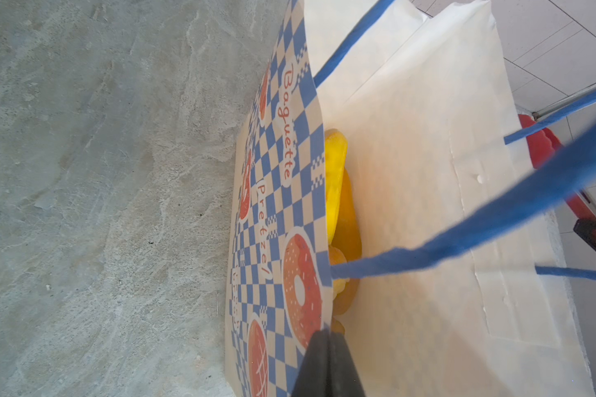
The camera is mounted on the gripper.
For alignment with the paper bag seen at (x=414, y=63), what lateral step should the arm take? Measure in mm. Right by 77 mm.
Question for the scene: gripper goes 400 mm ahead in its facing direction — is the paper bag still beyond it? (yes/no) No.
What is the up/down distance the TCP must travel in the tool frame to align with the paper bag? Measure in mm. Up by 66 mm.
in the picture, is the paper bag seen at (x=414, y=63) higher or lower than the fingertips Higher.
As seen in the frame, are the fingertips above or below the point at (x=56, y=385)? Above.
